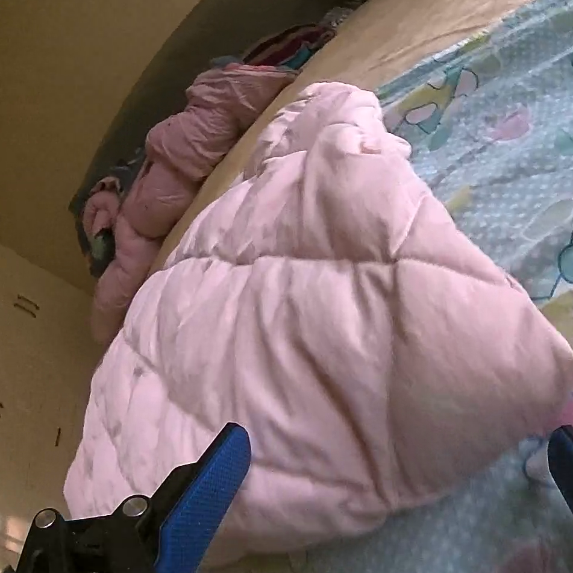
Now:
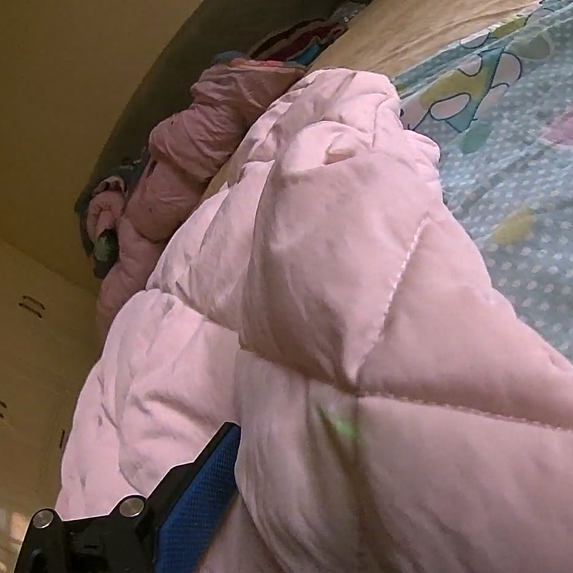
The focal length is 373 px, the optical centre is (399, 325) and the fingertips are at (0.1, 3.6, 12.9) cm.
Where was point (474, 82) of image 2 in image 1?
[440, 94]
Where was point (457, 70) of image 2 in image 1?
[427, 84]
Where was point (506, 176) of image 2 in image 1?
[458, 165]
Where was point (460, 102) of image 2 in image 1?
[429, 110]
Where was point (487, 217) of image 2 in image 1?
[443, 194]
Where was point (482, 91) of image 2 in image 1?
[446, 101]
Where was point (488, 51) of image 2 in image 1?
[452, 68]
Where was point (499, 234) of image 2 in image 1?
[449, 205]
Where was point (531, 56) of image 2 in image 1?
[485, 72]
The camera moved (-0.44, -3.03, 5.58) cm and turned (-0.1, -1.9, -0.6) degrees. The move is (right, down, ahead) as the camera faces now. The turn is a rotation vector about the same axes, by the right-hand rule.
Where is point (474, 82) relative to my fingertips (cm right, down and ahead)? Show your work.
Same point in image 1: (440, 94)
Lens distortion: too large to triangulate
Estimated depth: about 19.2 cm
Right of the camera: about 4.6 cm
Down from the camera: about -15.1 cm
From the fingertips = (right, down, depth) - fingertips = (4.6, -15.1, 19.2) - (0.1, 3.6, 12.9) = (4.5, -18.7, 6.3) cm
Would closing now pinch that exact spot? no
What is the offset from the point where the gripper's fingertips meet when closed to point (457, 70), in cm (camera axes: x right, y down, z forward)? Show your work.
Same point in image 1: (427, 84)
Lens distortion: too large to triangulate
Estimated depth: about 20.0 cm
Right of the camera: about 3.8 cm
Down from the camera: about -16.7 cm
From the fingertips = (right, down, depth) - fingertips = (3.8, -16.7, 20.0) - (0.1, 3.6, 12.9) = (3.7, -20.3, 7.1) cm
Would closing now pinch that exact spot? no
